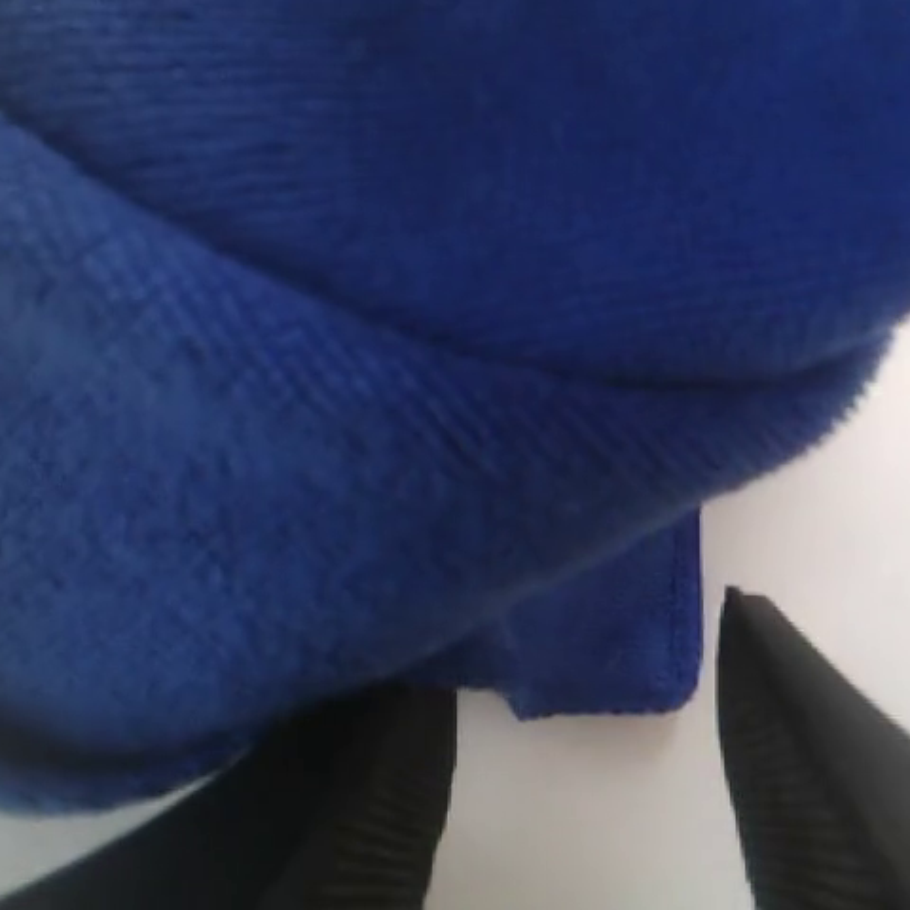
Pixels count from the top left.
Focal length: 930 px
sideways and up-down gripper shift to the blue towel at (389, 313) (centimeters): 1.6 to the left; 5.4 up
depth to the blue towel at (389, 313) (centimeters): 7.1
